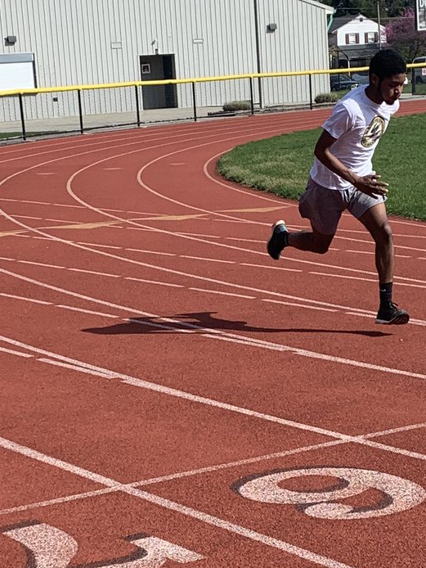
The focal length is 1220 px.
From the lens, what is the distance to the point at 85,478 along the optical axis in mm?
6184

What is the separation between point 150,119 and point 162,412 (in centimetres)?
4196

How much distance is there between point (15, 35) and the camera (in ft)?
165

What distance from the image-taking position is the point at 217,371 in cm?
842

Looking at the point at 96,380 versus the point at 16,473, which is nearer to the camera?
the point at 16,473

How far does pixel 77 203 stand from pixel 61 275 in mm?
8408

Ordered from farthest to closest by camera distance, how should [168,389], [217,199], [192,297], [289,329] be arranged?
[217,199]
[192,297]
[289,329]
[168,389]

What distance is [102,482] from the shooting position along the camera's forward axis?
20.0 ft

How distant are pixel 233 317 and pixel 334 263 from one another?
3172 mm

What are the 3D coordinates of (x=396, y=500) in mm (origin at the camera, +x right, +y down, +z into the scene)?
(857, 1007, 5626)

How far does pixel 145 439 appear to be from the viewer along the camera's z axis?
6.82m

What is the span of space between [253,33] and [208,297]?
47.1 m

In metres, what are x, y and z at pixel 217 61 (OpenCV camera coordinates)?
(0.19, -10.09, 56.03)

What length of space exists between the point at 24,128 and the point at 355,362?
101ft

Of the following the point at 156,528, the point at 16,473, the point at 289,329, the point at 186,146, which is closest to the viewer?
the point at 156,528

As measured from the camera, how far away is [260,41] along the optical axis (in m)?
56.7

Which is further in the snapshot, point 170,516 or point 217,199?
point 217,199

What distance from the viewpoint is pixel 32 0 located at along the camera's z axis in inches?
2014

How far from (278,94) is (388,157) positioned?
92.3 feet

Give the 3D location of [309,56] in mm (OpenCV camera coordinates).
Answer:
(4629, -10867, 59043)

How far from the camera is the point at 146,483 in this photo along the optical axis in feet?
19.8

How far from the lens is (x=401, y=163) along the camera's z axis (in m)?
24.2

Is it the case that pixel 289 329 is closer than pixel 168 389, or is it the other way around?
pixel 168 389
